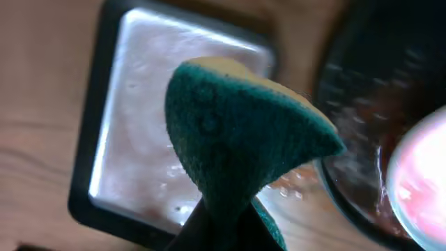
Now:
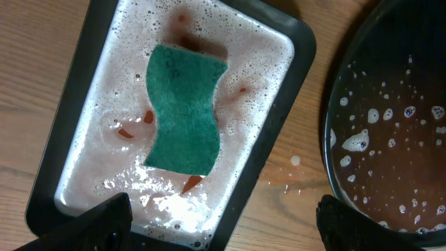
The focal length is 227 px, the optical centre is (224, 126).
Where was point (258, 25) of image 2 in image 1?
[232, 40]
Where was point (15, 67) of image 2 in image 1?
[59, 98]
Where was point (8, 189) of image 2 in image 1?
[62, 186]
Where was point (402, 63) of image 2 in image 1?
[401, 55]
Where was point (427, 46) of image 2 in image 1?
[433, 32]
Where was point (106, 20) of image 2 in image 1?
[109, 56]
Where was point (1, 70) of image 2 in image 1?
[51, 101]
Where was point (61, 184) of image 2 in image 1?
[92, 183]
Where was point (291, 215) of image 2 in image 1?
[291, 218]
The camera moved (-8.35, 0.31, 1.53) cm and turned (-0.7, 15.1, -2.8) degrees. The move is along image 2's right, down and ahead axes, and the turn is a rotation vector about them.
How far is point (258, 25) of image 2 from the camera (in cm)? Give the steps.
In image 1: (232, 40)
Lens distortion: small
Corrected for the turn = (232, 40) rotated by (0.7, -15.1, 2.8) degrees = (176, 34)
Shift in x = 176 - 258 = -82 px
Pixels from centre = 176 - 224 = -48 px
Depth = (focal length · move right - pixels from centre · move ahead) / shift = (227 · (-8.35) - (-48) · 1.53) / (-82) = (-1895.45 - (-73.44)) / (-82) = -1822.01 / (-82) = 22.2 cm
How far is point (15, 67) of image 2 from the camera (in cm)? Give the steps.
In image 1: (59, 98)
Lens distortion: small
Corrected for the turn = (59, 98) rotated by (0.7, -15.1, 2.8) degrees = (-56, 75)
Shift in x = -56 - 15 = -71 px
Pixels from centre = -56 - 224 = -280 px
Depth = (focal length · move right - pixels from centre · move ahead) / shift = (227 · (-8.35) - (-280) · 1.53) / (-71) = (-1895.45 - (-428.4)) / (-71) = -1467.05 / (-71) = 20.7 cm
